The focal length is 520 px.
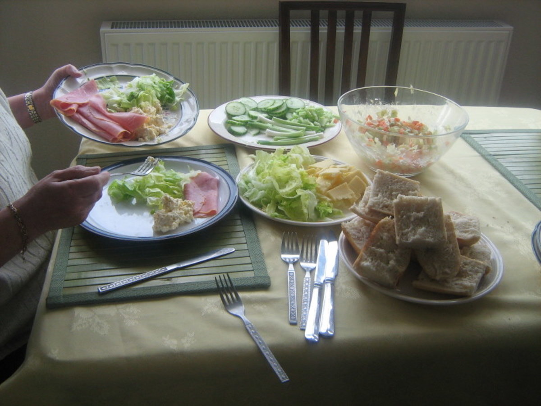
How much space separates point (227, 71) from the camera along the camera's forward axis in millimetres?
2764

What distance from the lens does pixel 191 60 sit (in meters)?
2.69

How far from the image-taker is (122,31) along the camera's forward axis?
2.51 meters

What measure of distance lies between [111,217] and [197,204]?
0.20m

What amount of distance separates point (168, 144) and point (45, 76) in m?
1.49

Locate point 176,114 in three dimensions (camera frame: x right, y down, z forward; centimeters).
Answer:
(-31, -29, 169)

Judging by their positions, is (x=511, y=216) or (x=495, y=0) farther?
(x=495, y=0)

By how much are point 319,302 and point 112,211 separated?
21.9 inches

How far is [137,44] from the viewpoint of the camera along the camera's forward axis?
257 centimetres

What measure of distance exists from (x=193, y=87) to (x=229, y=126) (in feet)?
4.04

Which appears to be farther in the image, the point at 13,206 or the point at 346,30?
the point at 346,30

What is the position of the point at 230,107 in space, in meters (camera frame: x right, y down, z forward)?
(-0.14, -0.32, 1.73)

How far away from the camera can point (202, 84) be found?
2787mm

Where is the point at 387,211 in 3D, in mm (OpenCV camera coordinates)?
(236, 17, 1039)

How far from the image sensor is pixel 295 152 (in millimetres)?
1417

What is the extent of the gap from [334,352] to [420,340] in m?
0.15

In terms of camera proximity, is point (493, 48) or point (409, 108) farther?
point (493, 48)

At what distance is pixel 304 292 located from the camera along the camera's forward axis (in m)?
0.99

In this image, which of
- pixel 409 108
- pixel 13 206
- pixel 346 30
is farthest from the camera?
pixel 346 30

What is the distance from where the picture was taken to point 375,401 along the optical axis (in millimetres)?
939

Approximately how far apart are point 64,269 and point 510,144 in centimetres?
136

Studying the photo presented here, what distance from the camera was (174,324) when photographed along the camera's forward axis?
91 centimetres

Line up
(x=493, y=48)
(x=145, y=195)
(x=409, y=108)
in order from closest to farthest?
1. (x=145, y=195)
2. (x=409, y=108)
3. (x=493, y=48)
